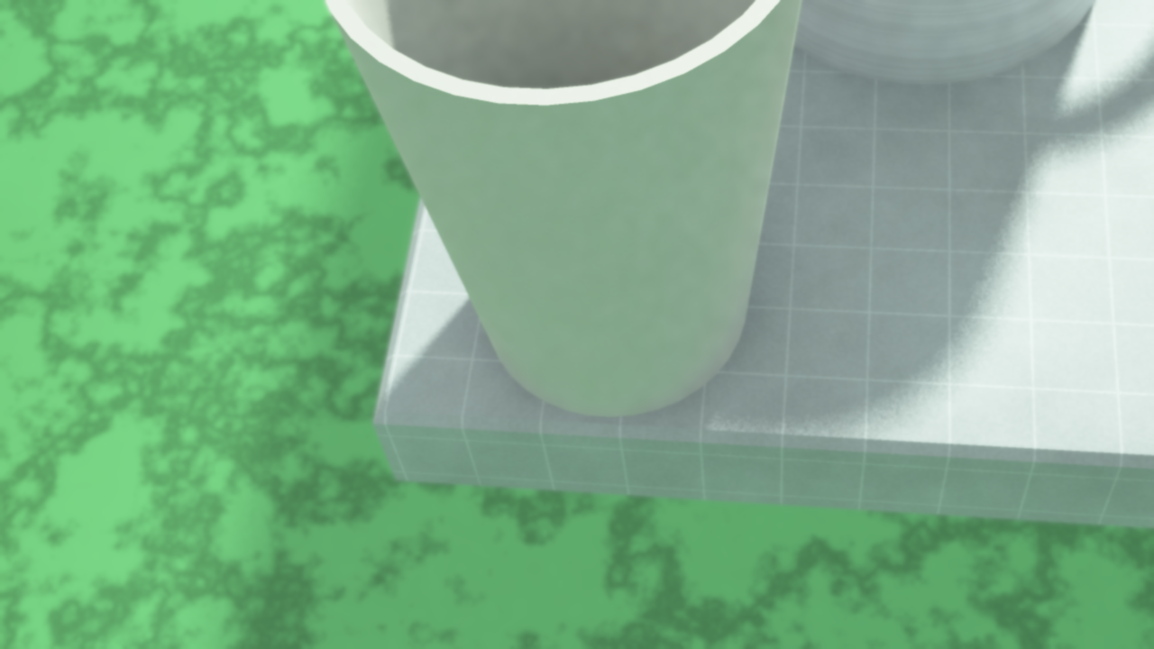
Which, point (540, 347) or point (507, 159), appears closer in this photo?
point (507, 159)

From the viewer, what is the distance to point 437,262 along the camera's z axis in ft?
1.198

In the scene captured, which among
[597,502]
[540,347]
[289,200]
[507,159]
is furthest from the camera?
[289,200]

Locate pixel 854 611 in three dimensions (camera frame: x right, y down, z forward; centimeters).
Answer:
(18.8, 19.4, 111.7)

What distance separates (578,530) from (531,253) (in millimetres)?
902

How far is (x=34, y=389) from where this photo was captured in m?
1.280

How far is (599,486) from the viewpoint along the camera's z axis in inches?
14.13

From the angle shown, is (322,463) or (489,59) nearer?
(489,59)

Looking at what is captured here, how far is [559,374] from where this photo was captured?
0.325m

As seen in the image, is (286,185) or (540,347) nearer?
(540,347)

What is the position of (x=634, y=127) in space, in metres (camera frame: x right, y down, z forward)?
(0.009, -0.029, 0.247)

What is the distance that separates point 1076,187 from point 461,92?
0.565 ft

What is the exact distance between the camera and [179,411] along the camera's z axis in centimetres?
125.6

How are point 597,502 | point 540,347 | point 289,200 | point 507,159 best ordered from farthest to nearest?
point 289,200, point 597,502, point 540,347, point 507,159

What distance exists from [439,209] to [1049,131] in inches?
6.09

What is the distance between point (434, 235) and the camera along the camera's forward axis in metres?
0.369

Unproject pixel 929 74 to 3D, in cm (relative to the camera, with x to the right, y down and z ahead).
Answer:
(8.0, -5.7, 37.6)

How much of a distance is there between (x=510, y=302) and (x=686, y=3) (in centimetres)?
6.7

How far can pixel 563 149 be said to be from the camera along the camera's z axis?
0.249 meters

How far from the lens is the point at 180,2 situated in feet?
4.899

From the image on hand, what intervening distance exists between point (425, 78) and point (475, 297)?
0.261 ft

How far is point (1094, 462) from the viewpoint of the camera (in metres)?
0.325

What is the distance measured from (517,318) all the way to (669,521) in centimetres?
87.2
